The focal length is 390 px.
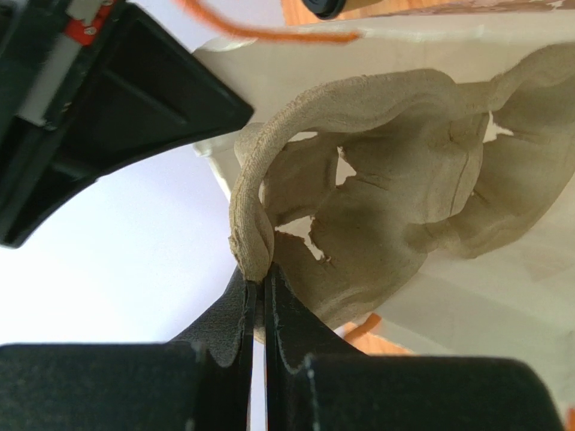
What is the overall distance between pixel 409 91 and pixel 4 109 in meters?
0.12

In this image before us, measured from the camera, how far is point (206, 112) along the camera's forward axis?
176 mm

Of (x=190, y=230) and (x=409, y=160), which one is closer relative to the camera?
(x=409, y=160)

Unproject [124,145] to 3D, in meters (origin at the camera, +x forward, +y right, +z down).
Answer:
(0.161, -0.069, -0.030)

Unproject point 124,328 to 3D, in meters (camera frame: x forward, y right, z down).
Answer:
(0.700, -0.303, 0.211)

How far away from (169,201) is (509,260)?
564mm

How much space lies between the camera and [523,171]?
18.9 cm

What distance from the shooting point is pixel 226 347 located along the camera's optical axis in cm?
6.9

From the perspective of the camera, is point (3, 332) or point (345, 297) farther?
point (3, 332)

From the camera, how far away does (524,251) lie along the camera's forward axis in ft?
0.89

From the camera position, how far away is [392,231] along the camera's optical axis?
0.552 ft

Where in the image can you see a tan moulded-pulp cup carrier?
(397, 180)

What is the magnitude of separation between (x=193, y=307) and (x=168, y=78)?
0.66 metres

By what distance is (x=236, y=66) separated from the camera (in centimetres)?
17.6

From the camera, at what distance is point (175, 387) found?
3.0 cm

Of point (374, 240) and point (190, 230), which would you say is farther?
point (190, 230)

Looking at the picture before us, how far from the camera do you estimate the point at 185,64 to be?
15.9 cm

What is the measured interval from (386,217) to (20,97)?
0.457 feet
